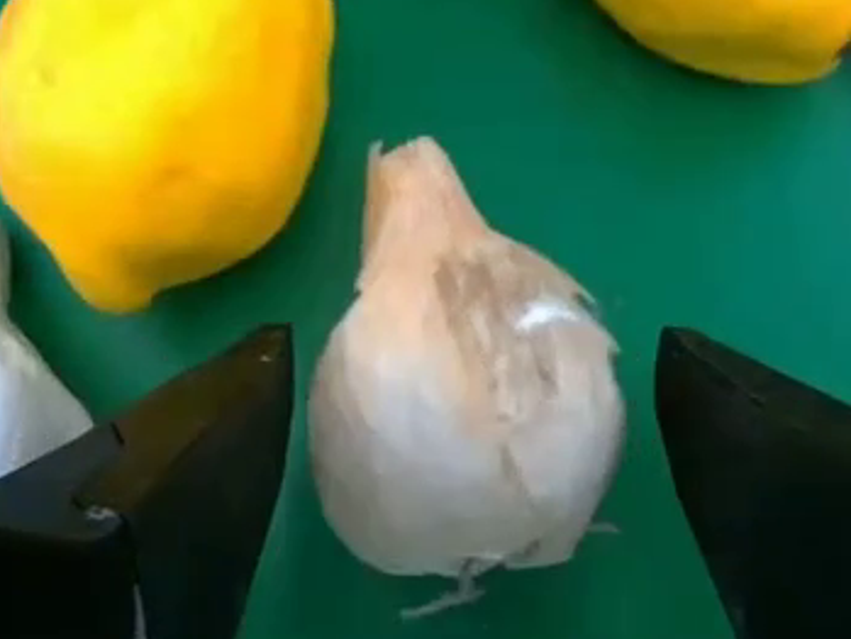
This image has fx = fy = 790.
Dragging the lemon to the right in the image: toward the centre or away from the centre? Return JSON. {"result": "toward the centre"}
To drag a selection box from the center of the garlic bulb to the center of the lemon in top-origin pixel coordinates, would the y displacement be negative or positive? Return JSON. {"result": "negative"}
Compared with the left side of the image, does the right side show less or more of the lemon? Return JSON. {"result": "less"}
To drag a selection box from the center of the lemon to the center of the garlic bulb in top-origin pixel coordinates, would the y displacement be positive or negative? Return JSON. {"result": "positive"}
